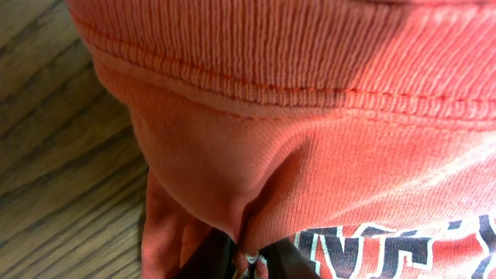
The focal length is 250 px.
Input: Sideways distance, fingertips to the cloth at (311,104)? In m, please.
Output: Right by 0.016 m
